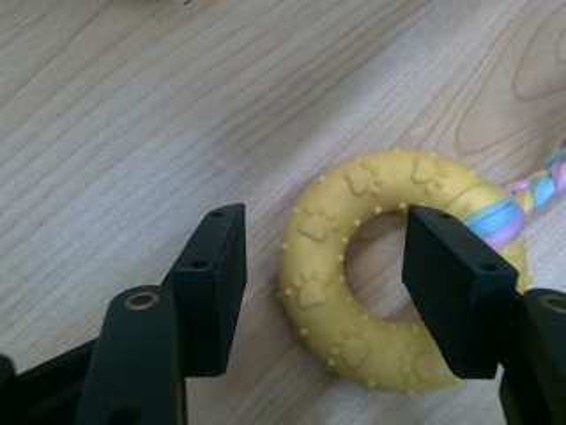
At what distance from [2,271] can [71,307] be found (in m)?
0.03

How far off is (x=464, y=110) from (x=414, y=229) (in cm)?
6.8

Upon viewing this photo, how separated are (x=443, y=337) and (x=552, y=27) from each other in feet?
0.42

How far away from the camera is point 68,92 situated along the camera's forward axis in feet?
0.45

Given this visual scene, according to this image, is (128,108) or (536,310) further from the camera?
(128,108)

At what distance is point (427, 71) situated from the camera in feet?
0.45

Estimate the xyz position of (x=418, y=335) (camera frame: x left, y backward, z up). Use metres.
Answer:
(-0.032, -0.091, -0.029)

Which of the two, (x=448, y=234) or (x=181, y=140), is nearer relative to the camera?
(x=448, y=234)

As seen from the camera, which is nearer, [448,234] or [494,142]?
[448,234]

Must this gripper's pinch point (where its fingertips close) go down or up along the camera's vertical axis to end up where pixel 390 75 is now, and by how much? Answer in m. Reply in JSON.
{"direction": "up", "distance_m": 0.057}

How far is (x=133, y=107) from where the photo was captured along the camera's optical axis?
136mm

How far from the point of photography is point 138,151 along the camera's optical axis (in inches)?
5.25

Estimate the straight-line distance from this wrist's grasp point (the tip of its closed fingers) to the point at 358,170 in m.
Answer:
0.02

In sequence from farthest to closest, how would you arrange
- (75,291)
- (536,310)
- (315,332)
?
(75,291) → (315,332) → (536,310)

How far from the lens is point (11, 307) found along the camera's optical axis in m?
0.12

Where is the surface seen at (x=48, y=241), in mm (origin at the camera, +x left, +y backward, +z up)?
(78, -129, -10)

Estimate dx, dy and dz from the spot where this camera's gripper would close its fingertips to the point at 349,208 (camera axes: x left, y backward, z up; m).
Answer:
(-0.007, 0.004, 0.009)

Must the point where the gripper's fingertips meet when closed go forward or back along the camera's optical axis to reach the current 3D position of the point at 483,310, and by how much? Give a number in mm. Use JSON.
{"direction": "back", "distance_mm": 45}

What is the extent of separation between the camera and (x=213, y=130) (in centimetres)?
13.4

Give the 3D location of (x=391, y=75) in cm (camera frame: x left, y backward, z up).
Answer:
(-3.9, -13.6, 4.9)

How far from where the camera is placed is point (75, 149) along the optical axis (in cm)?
13.4

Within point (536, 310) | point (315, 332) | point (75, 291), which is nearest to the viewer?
point (536, 310)

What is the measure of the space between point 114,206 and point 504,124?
137mm

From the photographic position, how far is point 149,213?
12.9 centimetres

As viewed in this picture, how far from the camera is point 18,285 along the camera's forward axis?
0.13m

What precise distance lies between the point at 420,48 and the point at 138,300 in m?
0.13

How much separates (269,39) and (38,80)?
0.279 feet
